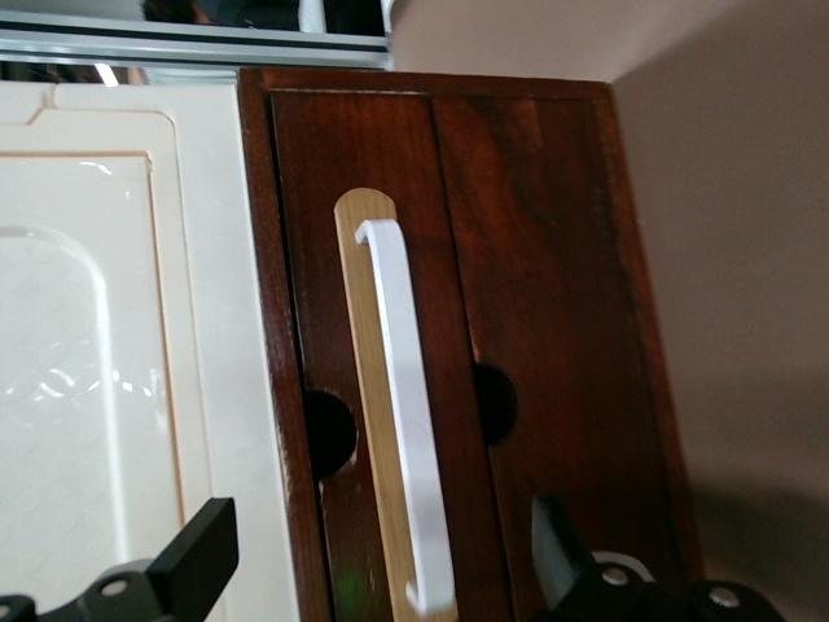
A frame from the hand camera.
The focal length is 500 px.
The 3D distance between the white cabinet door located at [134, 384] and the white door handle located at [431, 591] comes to 6 inches.
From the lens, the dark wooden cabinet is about 10 inches away.
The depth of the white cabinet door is 8 inches.
